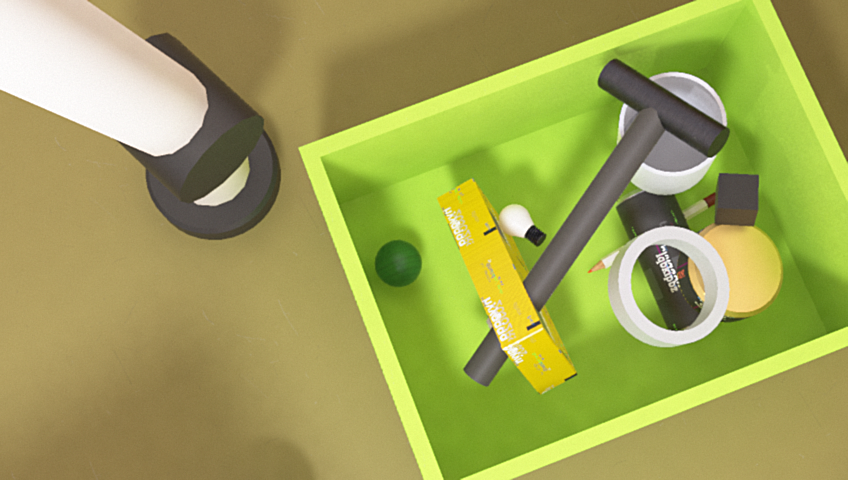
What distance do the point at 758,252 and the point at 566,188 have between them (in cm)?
18.9

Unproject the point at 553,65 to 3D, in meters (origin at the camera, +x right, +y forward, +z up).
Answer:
(0.104, 0.993, 0.140)

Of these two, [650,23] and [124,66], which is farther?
[650,23]

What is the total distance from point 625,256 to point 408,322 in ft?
0.734

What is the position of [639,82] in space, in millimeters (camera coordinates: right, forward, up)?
(168, 964, 123)

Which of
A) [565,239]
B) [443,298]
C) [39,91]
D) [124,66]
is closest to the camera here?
[39,91]

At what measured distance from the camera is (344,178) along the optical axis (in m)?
1.064

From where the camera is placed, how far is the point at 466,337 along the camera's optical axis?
1115 millimetres

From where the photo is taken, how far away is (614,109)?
1160mm

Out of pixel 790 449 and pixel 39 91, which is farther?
pixel 790 449

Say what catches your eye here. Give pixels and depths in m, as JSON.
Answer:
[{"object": "can", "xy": [742, 267], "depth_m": 1.043}, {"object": "ball", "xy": [398, 263], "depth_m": 1.087}]

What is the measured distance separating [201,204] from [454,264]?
0.771 ft

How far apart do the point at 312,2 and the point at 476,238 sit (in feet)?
1.038

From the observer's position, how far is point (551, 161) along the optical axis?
1.149 m

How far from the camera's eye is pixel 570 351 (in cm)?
111.2

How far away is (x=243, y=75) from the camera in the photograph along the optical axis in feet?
3.842

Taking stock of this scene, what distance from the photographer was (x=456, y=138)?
3.532ft

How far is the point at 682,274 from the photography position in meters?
1.052
